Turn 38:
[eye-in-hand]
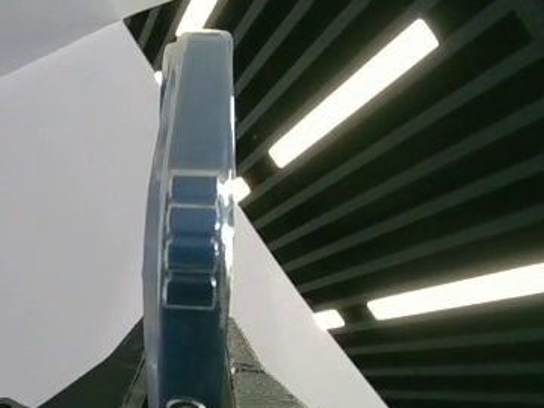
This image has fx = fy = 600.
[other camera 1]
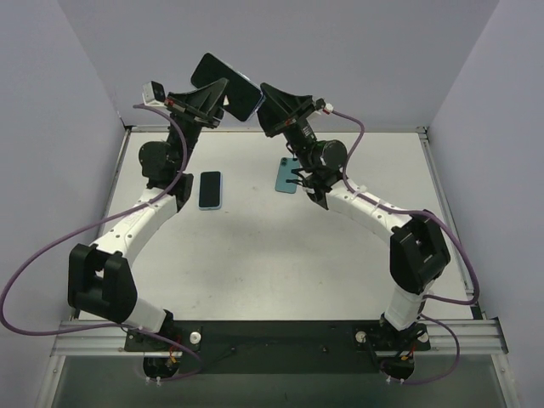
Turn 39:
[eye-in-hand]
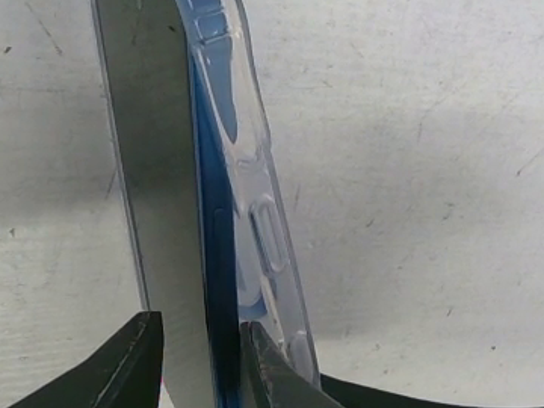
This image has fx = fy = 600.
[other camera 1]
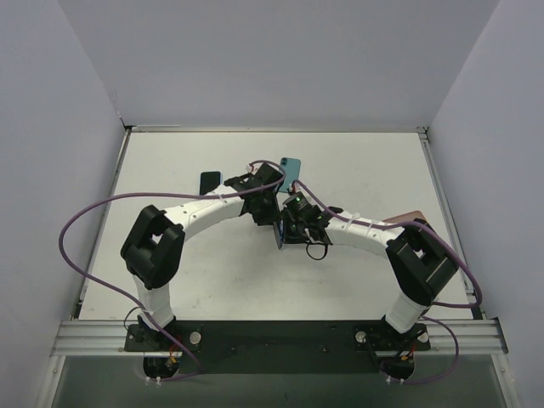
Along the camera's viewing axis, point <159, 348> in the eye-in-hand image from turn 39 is 13.9 centimeters out.
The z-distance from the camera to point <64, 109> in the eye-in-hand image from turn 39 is 17.4 centimeters.
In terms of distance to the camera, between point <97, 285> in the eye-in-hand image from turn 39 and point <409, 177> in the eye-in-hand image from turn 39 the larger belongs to point <409, 177> in the eye-in-hand image from turn 39.
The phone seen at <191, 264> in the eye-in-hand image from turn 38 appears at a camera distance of 7.9 centimeters.
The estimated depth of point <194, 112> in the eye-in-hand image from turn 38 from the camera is 9.3 centimeters.
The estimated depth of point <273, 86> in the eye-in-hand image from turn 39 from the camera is 19.8 centimeters.
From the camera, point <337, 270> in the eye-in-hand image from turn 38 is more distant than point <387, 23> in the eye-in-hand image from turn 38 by 101.2 centimeters.
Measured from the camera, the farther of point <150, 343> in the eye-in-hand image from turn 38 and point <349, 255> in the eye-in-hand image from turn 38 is point <349, 255> in the eye-in-hand image from turn 38.
